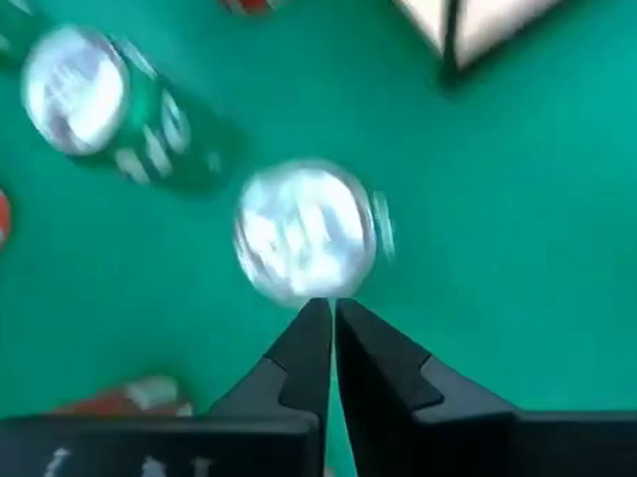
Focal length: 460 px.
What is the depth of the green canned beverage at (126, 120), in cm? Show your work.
Actual span ≈ 5.3 cm
Endpoints: (111, 165), (148, 60)
Span in the image = √((148 − 111)² + (165 − 60)²) = 111 px
Depth = focal length × actual span ÷ span in the image = 460 × 5.3 ÷ 111 = 22.0 cm
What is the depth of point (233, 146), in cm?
30.4
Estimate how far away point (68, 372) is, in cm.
34.1
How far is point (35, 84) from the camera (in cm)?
21.1
